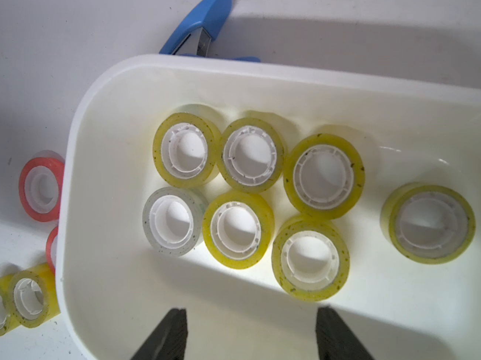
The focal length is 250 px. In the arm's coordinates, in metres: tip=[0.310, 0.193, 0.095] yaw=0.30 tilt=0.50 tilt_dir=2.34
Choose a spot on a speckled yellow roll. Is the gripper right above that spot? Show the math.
Speckled yellow roll: pixel (239, 221)
Where the gripper would land: (274, 261)
Offset right in the image ≈ -0.028 m
Offset up in the image ≈ 0.020 m
Image right, in the arm's axes = (cos(yaw), sin(yaw)) = (cos(0.30), sin(0.30)) = (0.955, 0.296)
Image up, in the arm's axes = (-sin(yaw), cos(yaw)) = (-0.296, 0.955)
Move = offset right · image right + offset up · image up = -0.028 · (0.955, 0.296) + 0.020 · (-0.296, 0.955) = (-0.033, 0.011) m
Target = tip + move = (0.310, 0.193) + (-0.033, 0.011) = (0.277, 0.204) m
Length of the move = √((-0.033)² + 0.011²) = 0.035 m
Lined up (within 0.02 m)? 0.035 ≥ 0.02, so no
